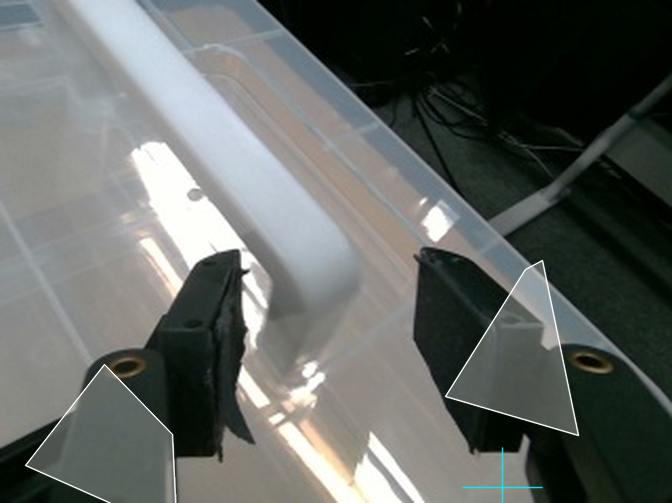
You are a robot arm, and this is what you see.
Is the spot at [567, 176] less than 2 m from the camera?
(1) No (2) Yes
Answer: 2
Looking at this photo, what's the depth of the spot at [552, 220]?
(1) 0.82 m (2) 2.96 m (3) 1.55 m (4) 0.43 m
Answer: 3
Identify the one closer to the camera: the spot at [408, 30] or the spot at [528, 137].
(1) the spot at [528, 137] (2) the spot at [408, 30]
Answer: 2
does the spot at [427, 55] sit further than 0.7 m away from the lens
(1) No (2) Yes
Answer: 2
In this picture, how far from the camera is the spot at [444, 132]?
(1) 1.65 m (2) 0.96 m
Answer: 1
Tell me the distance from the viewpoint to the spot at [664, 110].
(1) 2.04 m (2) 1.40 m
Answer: 2
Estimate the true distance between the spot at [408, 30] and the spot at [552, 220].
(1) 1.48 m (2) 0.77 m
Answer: 2
